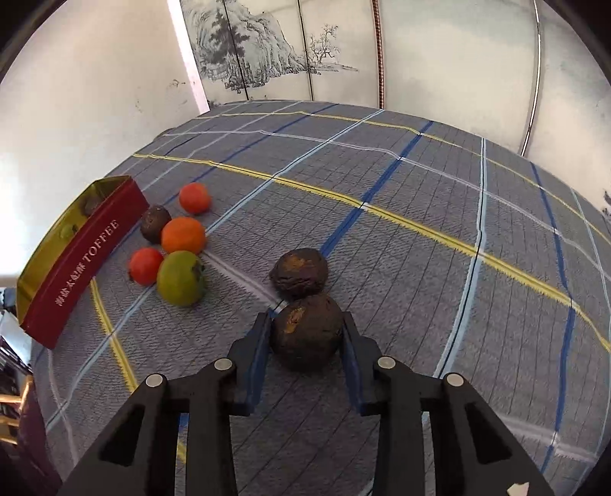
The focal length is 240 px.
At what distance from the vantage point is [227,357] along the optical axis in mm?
83

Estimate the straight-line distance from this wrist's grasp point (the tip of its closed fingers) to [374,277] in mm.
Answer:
53

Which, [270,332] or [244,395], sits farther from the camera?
[270,332]

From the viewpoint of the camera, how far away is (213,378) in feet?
0.222

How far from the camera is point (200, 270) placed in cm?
14.1

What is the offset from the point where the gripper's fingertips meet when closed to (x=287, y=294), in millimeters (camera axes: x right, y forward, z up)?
(-10, 3, 17)

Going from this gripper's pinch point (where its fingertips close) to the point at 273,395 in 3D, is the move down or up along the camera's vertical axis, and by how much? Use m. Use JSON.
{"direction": "down", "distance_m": 0.035}

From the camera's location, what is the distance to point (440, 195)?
191 mm

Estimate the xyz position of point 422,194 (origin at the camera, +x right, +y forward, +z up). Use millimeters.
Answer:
(111, 194, 60)

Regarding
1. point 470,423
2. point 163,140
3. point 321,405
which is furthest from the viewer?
point 163,140

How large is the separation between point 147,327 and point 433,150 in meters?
0.364

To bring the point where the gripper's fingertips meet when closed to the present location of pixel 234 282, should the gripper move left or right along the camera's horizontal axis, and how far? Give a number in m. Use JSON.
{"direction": "left", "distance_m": 0.049}

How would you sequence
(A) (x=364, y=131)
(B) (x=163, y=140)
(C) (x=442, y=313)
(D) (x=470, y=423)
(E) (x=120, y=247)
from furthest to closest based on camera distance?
(B) (x=163, y=140) > (A) (x=364, y=131) > (E) (x=120, y=247) > (C) (x=442, y=313) > (D) (x=470, y=423)

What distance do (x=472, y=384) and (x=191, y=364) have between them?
6.48 inches

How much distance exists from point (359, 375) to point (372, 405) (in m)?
0.013

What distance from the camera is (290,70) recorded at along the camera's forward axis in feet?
2.960

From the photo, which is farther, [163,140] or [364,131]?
[163,140]

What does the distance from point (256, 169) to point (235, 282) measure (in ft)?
0.519

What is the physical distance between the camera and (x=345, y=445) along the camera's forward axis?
86 mm

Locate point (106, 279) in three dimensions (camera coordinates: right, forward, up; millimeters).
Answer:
(-205, 180, -21)

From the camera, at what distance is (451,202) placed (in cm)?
18.5

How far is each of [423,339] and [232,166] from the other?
27.8cm

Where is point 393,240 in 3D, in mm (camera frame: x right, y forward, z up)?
(66, 164, 13)

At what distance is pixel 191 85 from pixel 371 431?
6.853 feet

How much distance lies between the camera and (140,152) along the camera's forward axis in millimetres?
470

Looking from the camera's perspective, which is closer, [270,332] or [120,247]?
[270,332]

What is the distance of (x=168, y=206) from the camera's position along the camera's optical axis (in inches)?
9.47
